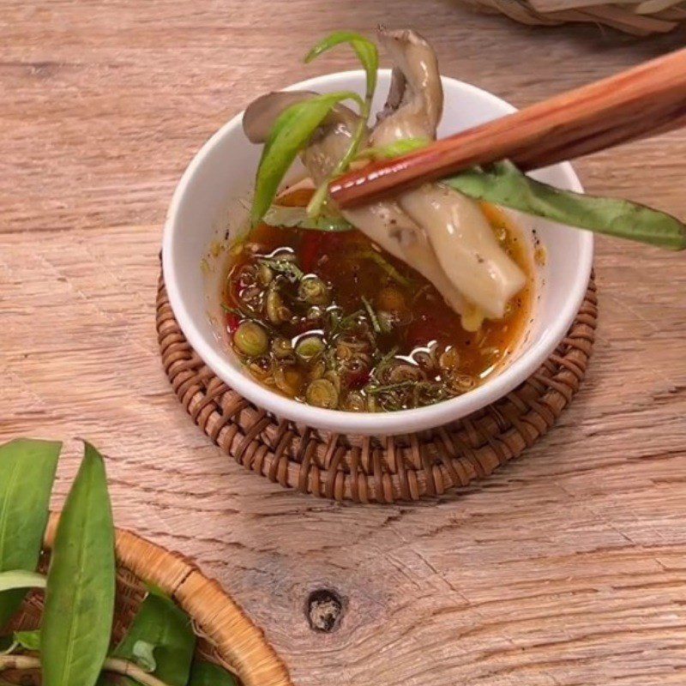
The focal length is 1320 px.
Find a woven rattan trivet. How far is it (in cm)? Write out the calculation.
Location: (376, 454)
Edge pixels: (201, 427), (551, 424)
Size in the image = sqrt((551 - 201)^2 + (427 - 424)^2) = 350 px
True size: about 8.8 cm
Depth = focal length * true size / size in the image = 1320 * 8.8 / 350 = 33.2 cm
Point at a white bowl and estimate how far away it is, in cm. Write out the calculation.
Location: (225, 210)
Edge pixels: (163, 244), (585, 289)
Size in the image = sqrt((585 - 163)^2 + (289 - 244)^2) = 424 px
True size: about 10.5 cm
Depth = focal length * true size / size in the image = 1320 * 10.5 / 424 = 32.7 cm
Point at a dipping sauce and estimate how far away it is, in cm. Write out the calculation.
Location: (358, 320)
Edge pixels: (222, 297), (515, 346)
Size in the image = sqrt((515 - 222)^2 + (346 - 297)^2) = 297 px
True size: about 7.7 cm
Depth = focal length * true size / size in the image = 1320 * 7.7 / 297 = 34.2 cm
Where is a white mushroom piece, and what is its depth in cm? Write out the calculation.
Location: (418, 211)
Edge pixels: (307, 93), (500, 316)
Size in the image = sqrt((500 - 307)^2 + (316 - 93)^2) = 295 px
True size: about 6.9 cm
Depth = focal length * true size / size in the image = 1320 * 6.9 / 295 = 30.9 cm
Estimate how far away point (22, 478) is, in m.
0.287
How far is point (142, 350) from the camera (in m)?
0.358
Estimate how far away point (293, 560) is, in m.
0.328
